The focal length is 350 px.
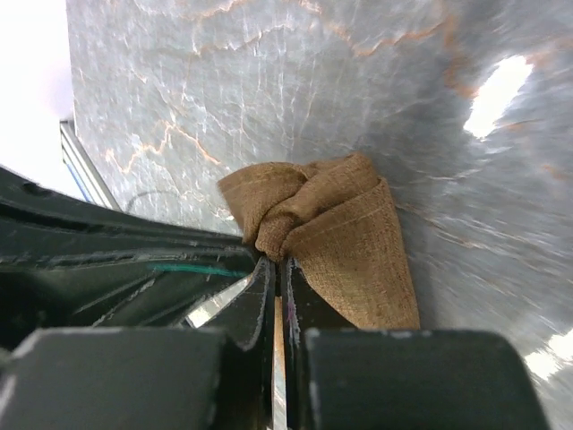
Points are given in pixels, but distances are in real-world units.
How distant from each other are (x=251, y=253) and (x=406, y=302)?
0.07 m

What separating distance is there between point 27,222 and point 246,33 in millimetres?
147

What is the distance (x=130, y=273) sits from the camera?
12.1 cm

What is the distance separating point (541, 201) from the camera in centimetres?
11.1

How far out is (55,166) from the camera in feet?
2.05

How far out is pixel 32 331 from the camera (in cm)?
11.6

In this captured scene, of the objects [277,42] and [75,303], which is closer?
[75,303]

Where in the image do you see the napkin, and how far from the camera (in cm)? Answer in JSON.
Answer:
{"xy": [354, 237], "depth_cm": 14.0}

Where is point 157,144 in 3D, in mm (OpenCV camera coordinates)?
(-115, -64, 316)

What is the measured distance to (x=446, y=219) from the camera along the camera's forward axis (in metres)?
0.14

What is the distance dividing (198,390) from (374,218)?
119 mm

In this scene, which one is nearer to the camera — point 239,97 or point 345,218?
point 345,218

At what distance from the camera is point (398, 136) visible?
142 mm

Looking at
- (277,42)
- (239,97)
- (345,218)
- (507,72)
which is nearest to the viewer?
(507,72)

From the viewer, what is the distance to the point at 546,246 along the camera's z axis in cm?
11.3

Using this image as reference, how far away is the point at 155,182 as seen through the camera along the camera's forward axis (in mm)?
337

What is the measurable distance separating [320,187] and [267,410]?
0.286 ft

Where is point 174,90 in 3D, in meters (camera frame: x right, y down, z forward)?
(-0.086, -0.097, 0.271)
